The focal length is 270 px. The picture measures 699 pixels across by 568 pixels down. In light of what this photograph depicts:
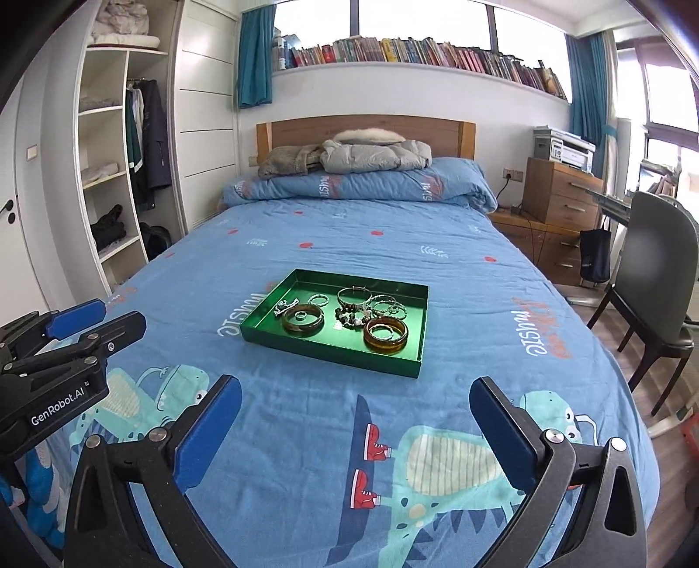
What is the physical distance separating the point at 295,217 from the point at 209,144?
1105 millimetres

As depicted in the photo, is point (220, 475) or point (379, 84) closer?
point (220, 475)

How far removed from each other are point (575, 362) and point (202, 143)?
210.0 cm

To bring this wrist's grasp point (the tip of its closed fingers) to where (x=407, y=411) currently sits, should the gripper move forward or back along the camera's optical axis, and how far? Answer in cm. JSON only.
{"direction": "forward", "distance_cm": 20.0}

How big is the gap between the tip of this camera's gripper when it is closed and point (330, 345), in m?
0.265

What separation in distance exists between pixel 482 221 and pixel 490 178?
822 mm

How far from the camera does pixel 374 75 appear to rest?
1.407 meters

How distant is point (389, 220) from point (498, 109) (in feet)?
4.618

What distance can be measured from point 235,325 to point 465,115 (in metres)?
1.939

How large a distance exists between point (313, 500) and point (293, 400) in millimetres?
144

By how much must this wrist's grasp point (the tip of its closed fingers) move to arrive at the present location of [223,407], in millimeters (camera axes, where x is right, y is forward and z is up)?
(-55, -37, -7)

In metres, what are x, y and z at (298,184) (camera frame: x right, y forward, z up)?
(-0.318, 1.371, 0.629)

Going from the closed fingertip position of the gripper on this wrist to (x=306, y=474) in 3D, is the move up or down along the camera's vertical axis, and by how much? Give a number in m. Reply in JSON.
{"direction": "down", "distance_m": 0.167}

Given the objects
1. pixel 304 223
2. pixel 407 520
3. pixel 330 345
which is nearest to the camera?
pixel 407 520

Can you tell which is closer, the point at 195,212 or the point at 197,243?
the point at 197,243

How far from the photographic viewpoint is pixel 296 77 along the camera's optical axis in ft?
4.760

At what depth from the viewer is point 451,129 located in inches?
58.80

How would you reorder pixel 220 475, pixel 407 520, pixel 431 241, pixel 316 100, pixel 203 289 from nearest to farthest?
pixel 407 520
pixel 220 475
pixel 203 289
pixel 431 241
pixel 316 100

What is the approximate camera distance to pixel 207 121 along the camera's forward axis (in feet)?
4.432

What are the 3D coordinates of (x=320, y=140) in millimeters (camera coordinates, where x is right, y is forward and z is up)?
(-250, 1665, 1112)

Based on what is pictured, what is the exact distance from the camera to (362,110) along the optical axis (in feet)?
5.109

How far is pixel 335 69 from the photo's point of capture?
1.406m

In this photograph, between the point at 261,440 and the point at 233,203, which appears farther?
the point at 233,203

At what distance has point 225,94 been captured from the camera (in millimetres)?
1423

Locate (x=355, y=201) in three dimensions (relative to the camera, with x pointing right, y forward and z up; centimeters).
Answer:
(-0.4, 133.7, 50.0)

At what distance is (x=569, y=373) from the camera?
351 millimetres

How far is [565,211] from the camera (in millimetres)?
1332
